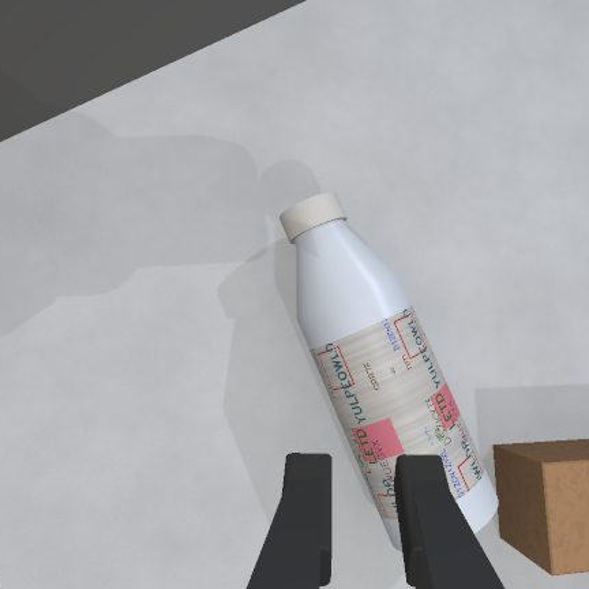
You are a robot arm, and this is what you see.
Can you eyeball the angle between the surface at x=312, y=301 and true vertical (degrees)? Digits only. 36
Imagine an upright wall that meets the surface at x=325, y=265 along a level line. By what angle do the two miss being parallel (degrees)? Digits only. 58
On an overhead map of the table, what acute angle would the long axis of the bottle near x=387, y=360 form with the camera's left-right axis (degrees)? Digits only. 67
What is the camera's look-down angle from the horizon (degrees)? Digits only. 82
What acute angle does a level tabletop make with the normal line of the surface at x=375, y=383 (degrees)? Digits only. 69
